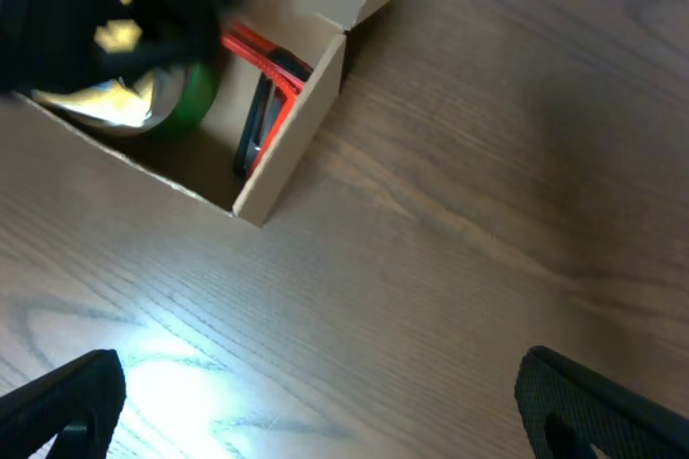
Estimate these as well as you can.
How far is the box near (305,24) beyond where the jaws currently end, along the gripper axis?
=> That'd be 22.4cm.
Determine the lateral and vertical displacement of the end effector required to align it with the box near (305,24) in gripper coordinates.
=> Go 0.9cm left and 8.0cm up.
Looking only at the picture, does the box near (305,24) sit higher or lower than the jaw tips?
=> In the picture, the box near (305,24) appears higher than the jaw tips.
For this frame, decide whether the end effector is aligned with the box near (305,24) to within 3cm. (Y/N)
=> N
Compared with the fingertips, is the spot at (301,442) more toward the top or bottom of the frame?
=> The spot at (301,442) is nearer the bottom of the frame than the fingertips.
